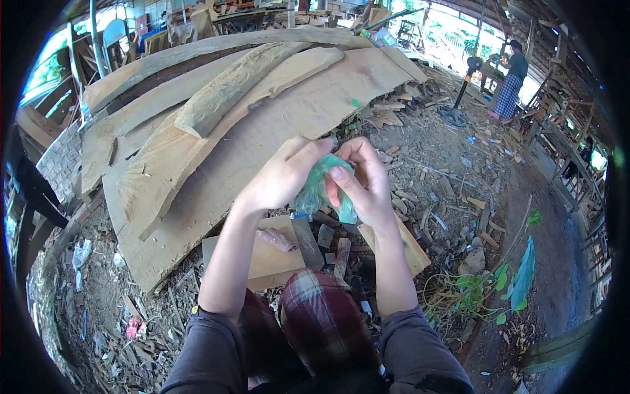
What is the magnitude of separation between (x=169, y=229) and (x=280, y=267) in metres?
0.55

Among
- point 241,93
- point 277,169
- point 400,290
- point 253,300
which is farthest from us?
point 241,93

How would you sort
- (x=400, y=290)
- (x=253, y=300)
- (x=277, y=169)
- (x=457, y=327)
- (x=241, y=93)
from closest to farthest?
1. (x=277, y=169)
2. (x=400, y=290)
3. (x=253, y=300)
4. (x=457, y=327)
5. (x=241, y=93)

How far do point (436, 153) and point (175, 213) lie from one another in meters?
1.71

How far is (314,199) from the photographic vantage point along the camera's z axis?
0.846 ft

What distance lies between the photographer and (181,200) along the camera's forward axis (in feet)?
2.47

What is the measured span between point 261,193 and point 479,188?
158.3cm

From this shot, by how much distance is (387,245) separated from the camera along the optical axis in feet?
0.88

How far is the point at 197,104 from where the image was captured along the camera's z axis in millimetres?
775

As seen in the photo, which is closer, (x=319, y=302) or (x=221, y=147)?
(x=319, y=302)

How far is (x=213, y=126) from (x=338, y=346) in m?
0.95

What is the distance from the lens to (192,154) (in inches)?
29.73

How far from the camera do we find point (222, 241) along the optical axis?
0.736 ft

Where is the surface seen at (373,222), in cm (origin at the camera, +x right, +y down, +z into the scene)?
(7.3, 2.5, 23.5)

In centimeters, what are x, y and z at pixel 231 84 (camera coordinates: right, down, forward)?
(-42.5, -61.3, 86.4)

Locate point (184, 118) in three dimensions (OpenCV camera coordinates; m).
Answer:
(-0.597, -0.390, 0.744)

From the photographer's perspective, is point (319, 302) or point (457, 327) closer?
point (319, 302)

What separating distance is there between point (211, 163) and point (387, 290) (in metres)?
0.84

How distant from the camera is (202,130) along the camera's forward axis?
2.517 feet

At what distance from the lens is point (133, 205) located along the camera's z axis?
615 mm

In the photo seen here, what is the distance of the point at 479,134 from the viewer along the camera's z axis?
1662 millimetres

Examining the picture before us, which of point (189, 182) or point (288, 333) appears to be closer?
point (288, 333)

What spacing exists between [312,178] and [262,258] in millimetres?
443
